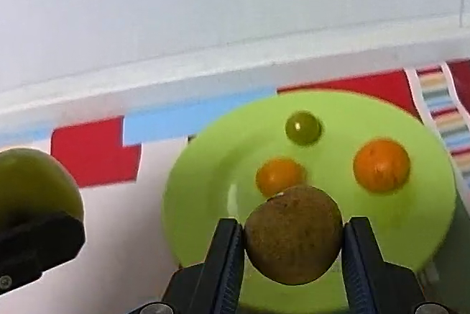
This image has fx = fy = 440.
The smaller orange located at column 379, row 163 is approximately 4.2 centimeters in width.
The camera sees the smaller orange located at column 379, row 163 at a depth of 31.2 centimeters.
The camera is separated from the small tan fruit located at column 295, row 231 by 11.2 centimeters.
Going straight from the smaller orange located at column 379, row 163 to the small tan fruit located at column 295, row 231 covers 20.9 centimeters.
